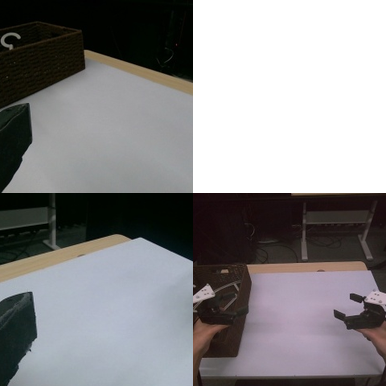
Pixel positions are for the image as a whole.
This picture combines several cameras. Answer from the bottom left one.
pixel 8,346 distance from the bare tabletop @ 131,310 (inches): 13.6
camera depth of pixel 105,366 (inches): 11.8
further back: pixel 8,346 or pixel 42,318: pixel 42,318
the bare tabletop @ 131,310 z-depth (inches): 15.8
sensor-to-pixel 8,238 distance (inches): 85.9
